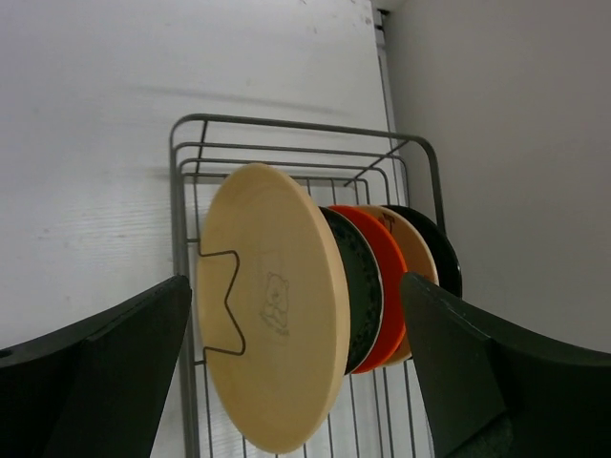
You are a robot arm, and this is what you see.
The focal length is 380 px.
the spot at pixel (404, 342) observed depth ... 30.5cm
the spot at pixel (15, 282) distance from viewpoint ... 29.6cm
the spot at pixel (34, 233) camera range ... 30.5cm
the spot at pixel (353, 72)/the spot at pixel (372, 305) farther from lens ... the spot at pixel (353, 72)
